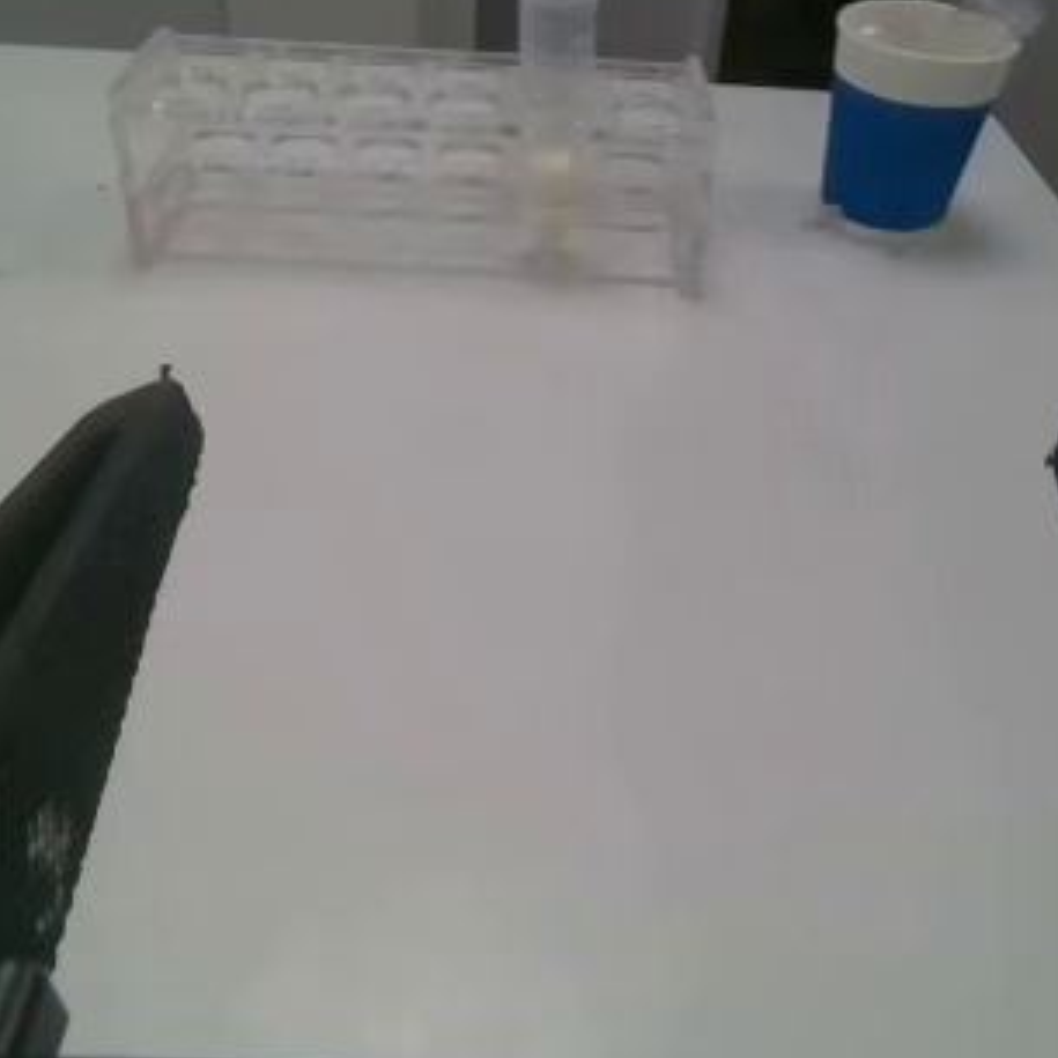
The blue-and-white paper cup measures six centimetres across.
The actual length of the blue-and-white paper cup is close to ten centimetres.
